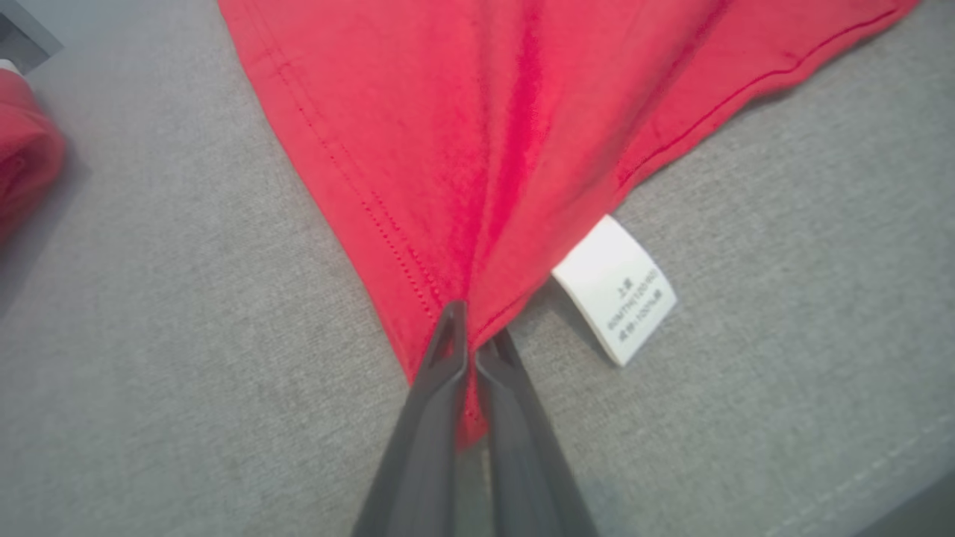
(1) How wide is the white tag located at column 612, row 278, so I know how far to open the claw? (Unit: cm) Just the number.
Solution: 3.0
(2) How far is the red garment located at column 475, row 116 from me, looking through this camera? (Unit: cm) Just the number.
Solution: 12.1
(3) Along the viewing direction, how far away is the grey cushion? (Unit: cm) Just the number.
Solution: 10.7
